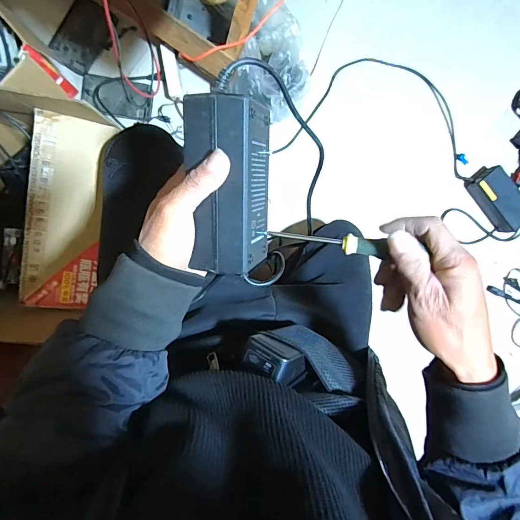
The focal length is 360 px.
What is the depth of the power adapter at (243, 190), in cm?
34.1
